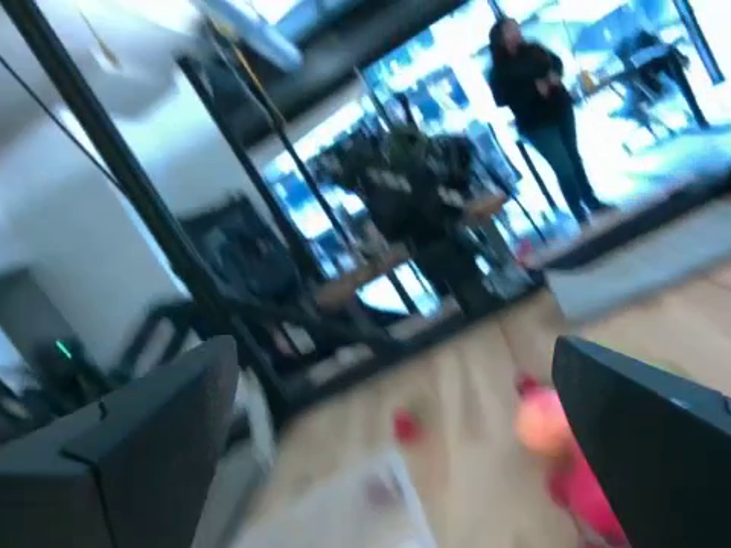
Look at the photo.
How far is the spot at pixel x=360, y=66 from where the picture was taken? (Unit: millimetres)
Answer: 3619 mm
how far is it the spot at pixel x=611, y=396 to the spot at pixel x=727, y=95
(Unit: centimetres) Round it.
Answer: 446 cm
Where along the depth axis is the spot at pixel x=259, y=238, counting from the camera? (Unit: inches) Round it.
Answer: 90 in
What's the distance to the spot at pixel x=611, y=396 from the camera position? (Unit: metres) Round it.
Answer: 0.09 m
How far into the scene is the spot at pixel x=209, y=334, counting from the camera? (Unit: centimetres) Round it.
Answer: 79 cm
